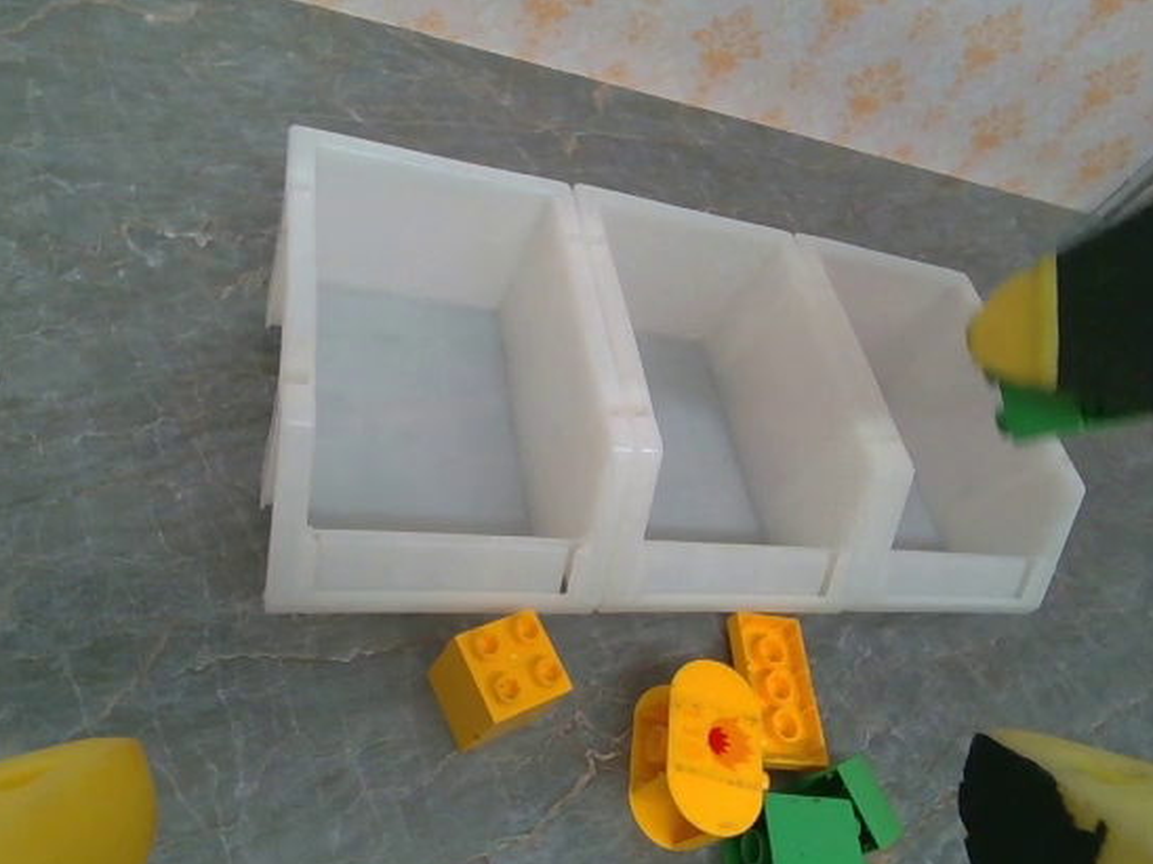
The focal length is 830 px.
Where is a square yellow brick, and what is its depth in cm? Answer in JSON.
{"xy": [497, 673], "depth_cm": 27.3}
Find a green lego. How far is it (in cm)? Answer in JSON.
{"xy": [853, 783], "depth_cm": 31.1}
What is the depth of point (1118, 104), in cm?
72.1
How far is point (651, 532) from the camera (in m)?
0.375
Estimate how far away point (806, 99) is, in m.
0.659
